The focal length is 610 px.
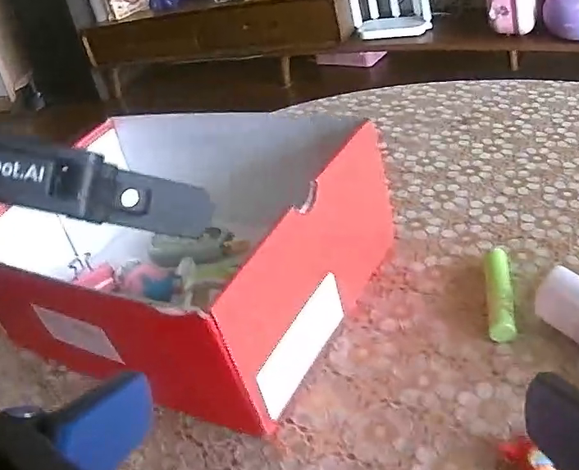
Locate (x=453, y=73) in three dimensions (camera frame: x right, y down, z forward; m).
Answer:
(0.539, -0.540, 1.936)

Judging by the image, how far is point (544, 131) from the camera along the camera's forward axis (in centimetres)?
57.5

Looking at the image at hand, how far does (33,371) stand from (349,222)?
0.28 meters

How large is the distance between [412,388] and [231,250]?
0.702 ft

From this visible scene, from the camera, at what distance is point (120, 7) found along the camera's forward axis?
7.592 ft

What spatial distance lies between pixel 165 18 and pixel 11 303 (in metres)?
1.98

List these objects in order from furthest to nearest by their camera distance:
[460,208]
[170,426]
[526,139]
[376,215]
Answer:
[526,139], [460,208], [376,215], [170,426]

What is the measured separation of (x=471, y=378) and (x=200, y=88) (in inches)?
86.94

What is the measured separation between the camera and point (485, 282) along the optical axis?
0.42 m

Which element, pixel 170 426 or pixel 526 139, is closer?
pixel 170 426

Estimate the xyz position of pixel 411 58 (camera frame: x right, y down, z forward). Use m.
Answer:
(0.434, -0.641, 2.123)

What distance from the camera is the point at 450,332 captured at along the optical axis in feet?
1.29

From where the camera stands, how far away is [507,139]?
22.76 inches

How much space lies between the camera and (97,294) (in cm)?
33.8

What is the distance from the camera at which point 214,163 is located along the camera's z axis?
0.54 meters

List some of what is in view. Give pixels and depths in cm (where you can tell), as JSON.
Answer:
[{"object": "red box", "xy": [223, 358], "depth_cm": 31.6}, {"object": "green stick", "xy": [499, 294], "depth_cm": 38.8}, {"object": "small red toy", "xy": [531, 463]}]

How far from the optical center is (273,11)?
77.67 inches

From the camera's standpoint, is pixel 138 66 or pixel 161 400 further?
pixel 138 66
